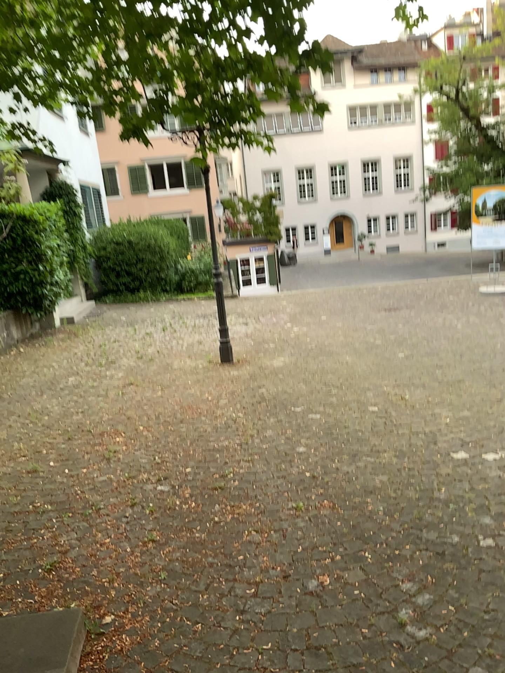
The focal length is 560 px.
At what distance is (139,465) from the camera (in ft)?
13.3

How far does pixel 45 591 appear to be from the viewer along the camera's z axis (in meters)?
2.64

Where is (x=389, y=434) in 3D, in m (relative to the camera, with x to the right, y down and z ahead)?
(1.03, 0.76, 4.26)

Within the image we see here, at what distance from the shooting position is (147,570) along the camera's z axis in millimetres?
2713

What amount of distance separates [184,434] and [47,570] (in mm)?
1943

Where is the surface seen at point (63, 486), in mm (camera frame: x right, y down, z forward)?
(-1290, 1030, 3799)

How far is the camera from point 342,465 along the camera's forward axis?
12.3 ft

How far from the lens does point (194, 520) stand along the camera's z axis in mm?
3166

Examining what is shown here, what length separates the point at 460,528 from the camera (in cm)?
282

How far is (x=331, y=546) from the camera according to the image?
2770 mm

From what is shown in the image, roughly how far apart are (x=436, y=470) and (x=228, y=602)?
1698 millimetres

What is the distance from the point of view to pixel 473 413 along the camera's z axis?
455cm

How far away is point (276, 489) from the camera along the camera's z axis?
3.49 m

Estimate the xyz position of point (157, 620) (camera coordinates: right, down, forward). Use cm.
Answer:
(-40, 120, 234)

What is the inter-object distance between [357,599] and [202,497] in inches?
53.0

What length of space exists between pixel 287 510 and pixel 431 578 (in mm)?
958
